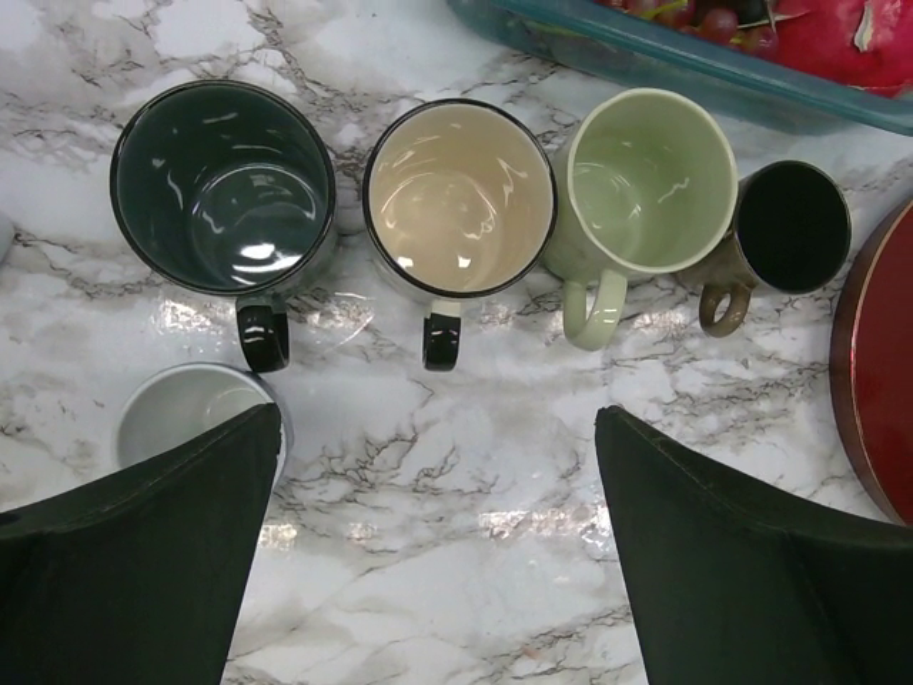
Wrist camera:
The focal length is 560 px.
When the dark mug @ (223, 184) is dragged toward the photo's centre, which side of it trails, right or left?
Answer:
left
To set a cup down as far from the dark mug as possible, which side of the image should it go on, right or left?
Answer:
right
